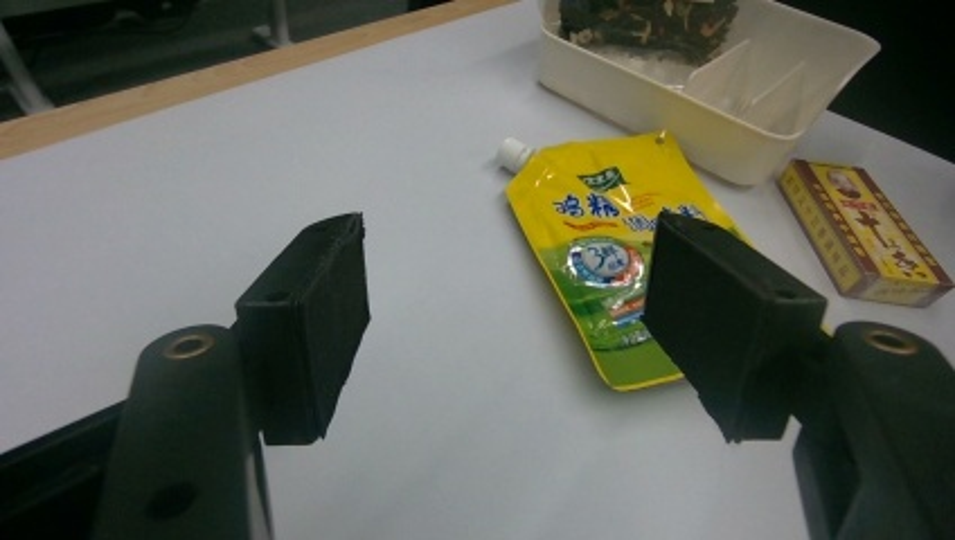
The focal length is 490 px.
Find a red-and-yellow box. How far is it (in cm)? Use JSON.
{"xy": [863, 230], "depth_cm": 32.3}
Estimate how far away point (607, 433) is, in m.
0.23
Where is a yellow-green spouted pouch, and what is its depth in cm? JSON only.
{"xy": [613, 264], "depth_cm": 27.5}
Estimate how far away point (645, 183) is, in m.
0.34
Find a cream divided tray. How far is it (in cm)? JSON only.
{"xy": [719, 145], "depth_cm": 35.7}
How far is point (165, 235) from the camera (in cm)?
26.9
